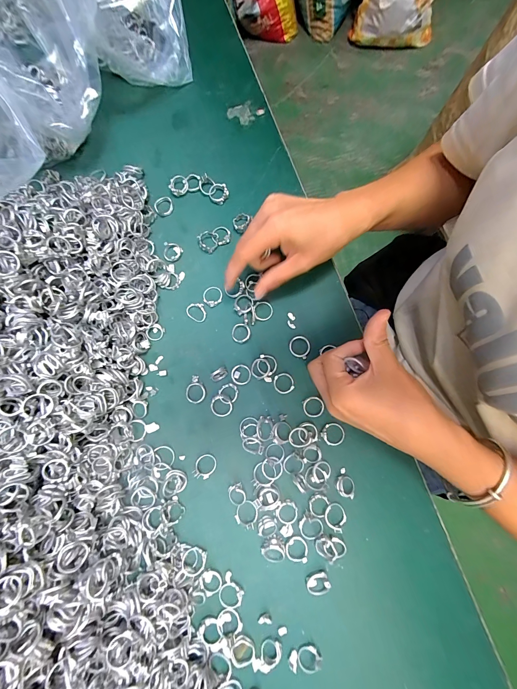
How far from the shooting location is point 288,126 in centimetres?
123.1

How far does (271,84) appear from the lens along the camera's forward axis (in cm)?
128.2

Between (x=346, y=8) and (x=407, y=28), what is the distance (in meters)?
0.292

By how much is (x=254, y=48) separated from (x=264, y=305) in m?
1.689

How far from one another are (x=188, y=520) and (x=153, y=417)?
104 mm

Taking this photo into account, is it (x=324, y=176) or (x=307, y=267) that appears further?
(x=324, y=176)

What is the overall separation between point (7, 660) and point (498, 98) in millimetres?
540

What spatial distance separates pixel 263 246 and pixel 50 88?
0.335 meters

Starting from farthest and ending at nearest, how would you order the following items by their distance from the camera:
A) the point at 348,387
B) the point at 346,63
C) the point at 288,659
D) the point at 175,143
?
the point at 346,63 > the point at 175,143 > the point at 288,659 > the point at 348,387

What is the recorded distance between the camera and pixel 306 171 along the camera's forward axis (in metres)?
1.152

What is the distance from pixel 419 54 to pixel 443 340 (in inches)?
68.38

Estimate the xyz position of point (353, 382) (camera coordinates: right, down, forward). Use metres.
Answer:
(0.074, 0.030, 0.221)

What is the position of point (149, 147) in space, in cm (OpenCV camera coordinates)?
(-13.4, -24.2, 34.9)

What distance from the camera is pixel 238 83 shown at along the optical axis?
369mm

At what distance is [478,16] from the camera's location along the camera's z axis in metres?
1.259

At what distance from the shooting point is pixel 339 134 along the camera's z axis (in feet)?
3.995

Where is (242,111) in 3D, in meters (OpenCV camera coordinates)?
(-0.020, -0.292, 0.355)

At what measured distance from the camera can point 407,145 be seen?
1136mm

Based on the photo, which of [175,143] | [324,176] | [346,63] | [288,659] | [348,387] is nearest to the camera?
[348,387]

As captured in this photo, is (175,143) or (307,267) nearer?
(307,267)

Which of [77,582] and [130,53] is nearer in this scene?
[77,582]

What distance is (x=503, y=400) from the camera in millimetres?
203

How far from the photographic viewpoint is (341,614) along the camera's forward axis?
0.257m
